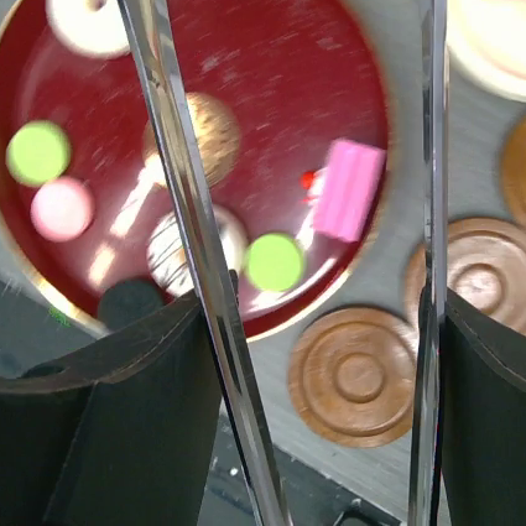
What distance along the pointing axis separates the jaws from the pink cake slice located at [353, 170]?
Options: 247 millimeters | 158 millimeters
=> 158 millimeters
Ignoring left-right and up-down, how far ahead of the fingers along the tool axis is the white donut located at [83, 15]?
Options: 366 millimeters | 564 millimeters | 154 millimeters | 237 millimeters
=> 237 millimeters
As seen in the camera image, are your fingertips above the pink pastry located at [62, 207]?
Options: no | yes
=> no
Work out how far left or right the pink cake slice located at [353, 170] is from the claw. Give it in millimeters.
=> right by 15 millimeters
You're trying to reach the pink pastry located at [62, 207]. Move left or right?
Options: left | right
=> left
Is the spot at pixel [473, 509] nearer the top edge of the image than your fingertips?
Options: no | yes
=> no
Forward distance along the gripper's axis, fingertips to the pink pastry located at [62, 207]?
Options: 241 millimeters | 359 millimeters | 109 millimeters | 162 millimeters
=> 162 millimeters
